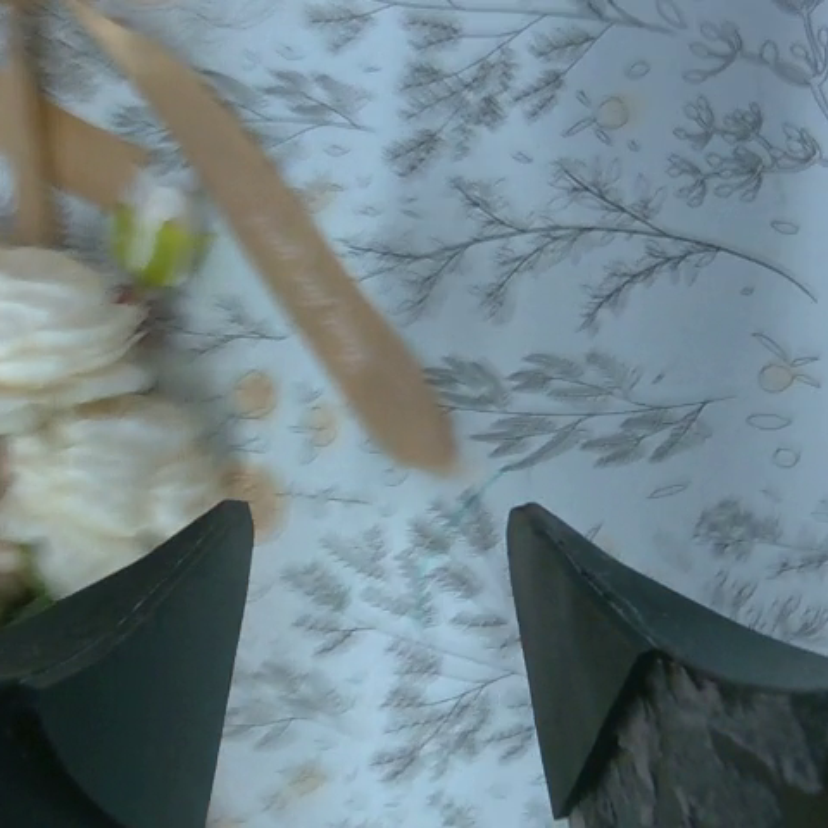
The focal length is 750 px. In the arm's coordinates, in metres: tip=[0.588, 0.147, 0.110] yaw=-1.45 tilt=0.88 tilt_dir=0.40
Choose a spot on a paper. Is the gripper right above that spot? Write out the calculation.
Paper: pixel (708, 223)
Going straight down, the gripper lands at: (474, 467)
Gap right in the image ≈ 0.068 m
Gap up in the image ≈ 0.072 m
Image right, in the arm's axes = (cos(yaw), sin(yaw)) = (cos(-1.45), sin(-1.45)) = (0.121, -0.993)
Image up, in the arm's axes = (-sin(yaw), cos(yaw)) = (0.993, 0.121)
Move = gap right × image right + gap up × image up = 0.068 × (0.121, -0.993) + 0.072 × (0.993, 0.121) = (0.080, -0.059) m
Target = tip + move = (0.588, 0.147) + (0.080, -0.059) = (0.668, 0.088) m
Distance to move = √(0.080² + (-0.059)²) = 0.099 m
Lined up (within 0.02 m)? 0.099 ≥ 0.02, so no
